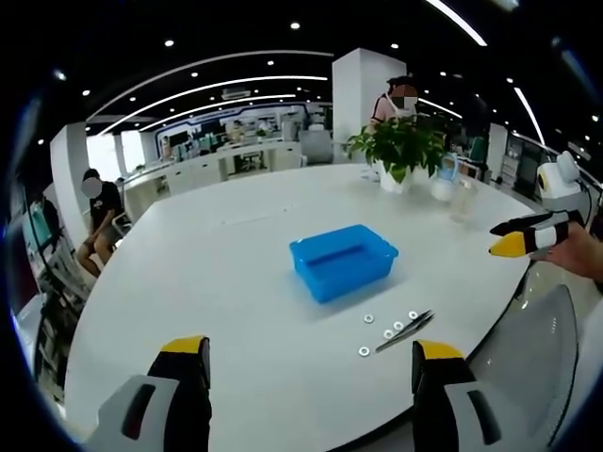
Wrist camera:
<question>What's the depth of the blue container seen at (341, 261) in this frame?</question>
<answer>Around 402 millimeters.</answer>
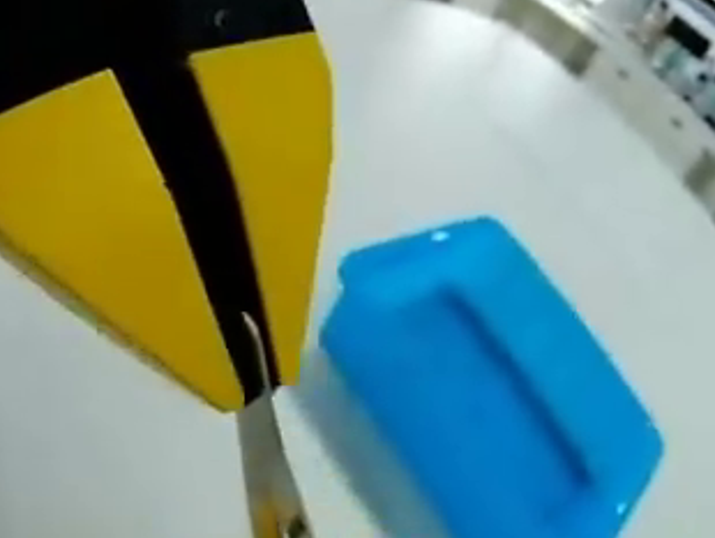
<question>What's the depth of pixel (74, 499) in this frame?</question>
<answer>Around 148 millimeters.</answer>
